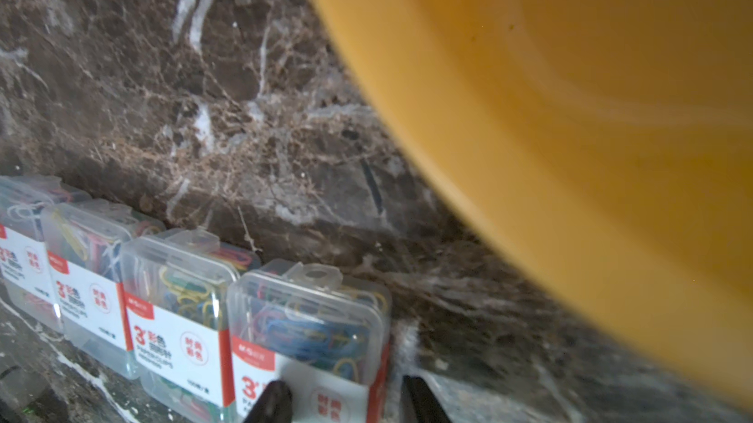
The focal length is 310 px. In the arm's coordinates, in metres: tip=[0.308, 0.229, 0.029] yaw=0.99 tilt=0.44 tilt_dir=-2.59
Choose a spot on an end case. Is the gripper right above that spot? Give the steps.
End case: at (313, 341)
Going straight down, the gripper lands at: (348, 394)
Offset right in the image: about -0.010 m
Offset up in the image: about 0.017 m
Image right, in the arm's axes = (cos(yaw), sin(yaw)) = (cos(0.99), sin(0.99)) = (0.549, 0.836)
Image up, in the arm's axes = (-sin(yaw), cos(yaw)) = (-0.836, 0.549)
Move = offset right * image right + offset up * image up = -0.010 * (0.549, 0.836) + 0.017 * (-0.836, 0.549) = (-0.020, 0.001) m
Goal = tip + move = (0.308, 0.229) + (-0.020, 0.001) = (0.288, 0.230) m
Distance to move = sqrt((-0.020)^2 + 0.001^2) = 0.02002 m
Lined up (within 0.02 m)? 0.02002 >= 0.02, so no
